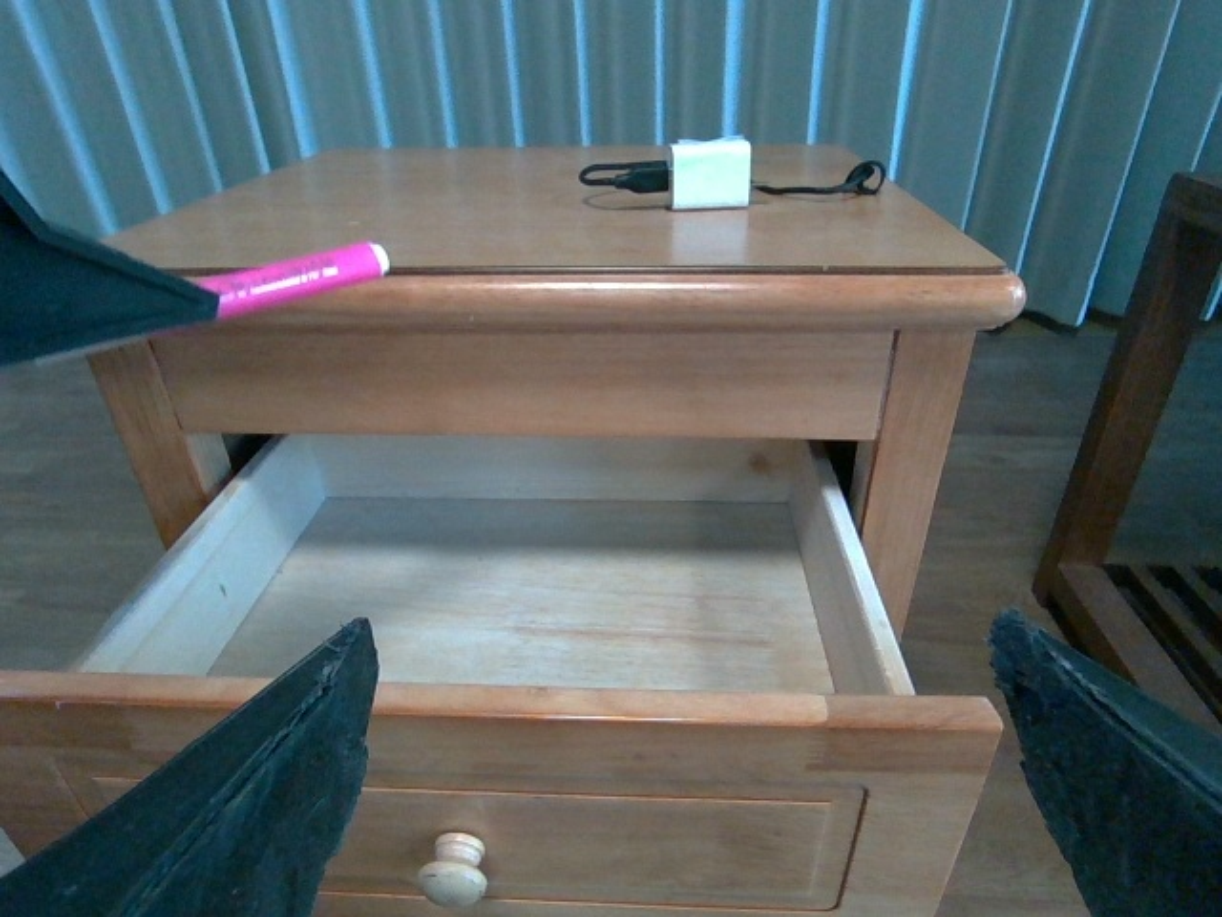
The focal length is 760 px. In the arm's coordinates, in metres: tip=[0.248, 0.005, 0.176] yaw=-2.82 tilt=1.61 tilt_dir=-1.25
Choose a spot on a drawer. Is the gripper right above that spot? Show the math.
Drawer: pixel (191, 575)
Going straight down, the gripper lands: below the picture
Gap right in the picture ≈ -0.233 m
Gap up in the picture ≈ 0.241 m
Picture right, in the arm's axes = (cos(yaw), sin(yaw)) = (cos(-2.82), sin(-2.82)) = (-0.949, -0.316)
Picture up, in the arm's axes = (-sin(yaw), cos(yaw)) = (0.316, -0.949)
Move = gap right × picture right + gap up × picture up = -0.233 × (-0.949, -0.316) + 0.241 × (0.316, -0.949) = (0.297, -0.155) m
Target = tip + move = (0.248, 0.005) + (0.297, -0.155) = (0.545, -0.150) m
Distance to move = √(0.297² + (-0.155)²) = 0.335 m
Lined up (within 0.02 m)? 0.335 ≥ 0.02, so no
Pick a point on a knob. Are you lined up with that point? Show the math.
Knob: pixel (453, 870)
Going straight down, the gripper lands: below the picture
Gap right in the picture ≈ -0.071 m
Gap up in the picture ≈ 0.093 m
Picture right, in the arm's axes = (cos(yaw), sin(yaw)) = (cos(-2.82), sin(-2.82)) = (-0.949, -0.316)
Picture up, in the arm's axes = (-sin(yaw), cos(yaw)) = (0.316, -0.949)
Move = gap right × picture right + gap up × picture up = -0.071 × (-0.949, -0.316) + 0.093 × (0.316, -0.949) = (0.097, -0.066) m
Target = tip + move = (0.248, 0.005) + (0.097, -0.066) = (0.345, -0.061) m
Distance to move = √(0.097² + (-0.066)²) = 0.117 m
Lined up (within 0.02 m)? 0.117 ≥ 0.02, so no
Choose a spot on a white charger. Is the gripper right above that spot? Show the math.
White charger: pixel (711, 172)
Going straight down, the gripper lands: below the picture
Gap right in the picture ≈ 0.049 m
Gap up in the picture ≈ 0.402 m
Picture right, in the arm's axes = (cos(yaw), sin(yaw)) = (cos(-2.82), sin(-2.82)) = (-0.949, -0.316)
Picture up, in the arm's axes = (-sin(yaw), cos(yaw)) = (0.316, -0.949)
Move = gap right × picture right + gap up × picture up = 0.049 × (-0.949, -0.316) + 0.402 × (0.316, -0.949) = (0.081, -0.397) m
Target = tip + move = (0.248, 0.005) + (0.081, -0.397) = (0.329, -0.392) m
Distance to move = √(0.081² + (-0.397)²) = 0.405 m
Lined up (within 0.02 m)? 0.405 ≥ 0.02, so no
